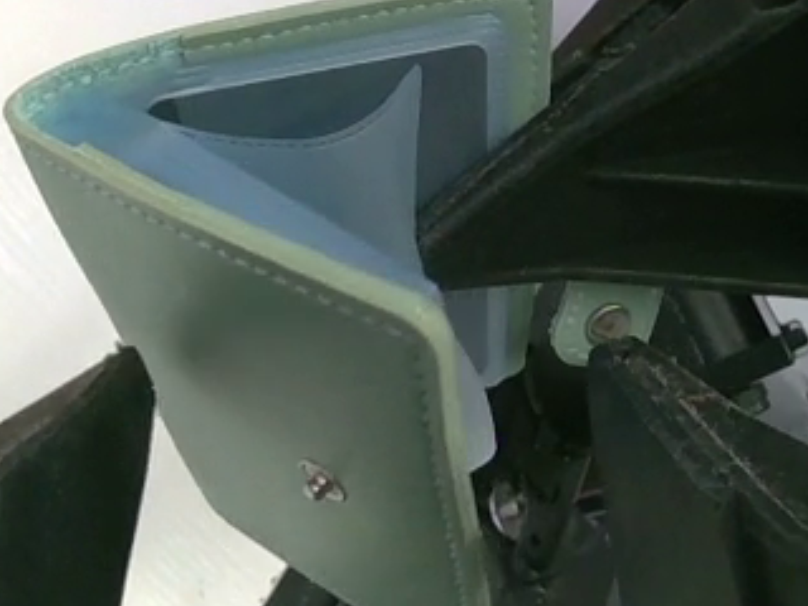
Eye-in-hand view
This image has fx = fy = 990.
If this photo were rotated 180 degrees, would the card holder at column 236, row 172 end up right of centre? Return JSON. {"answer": "yes"}
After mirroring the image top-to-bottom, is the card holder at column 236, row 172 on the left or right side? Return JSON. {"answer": "left"}
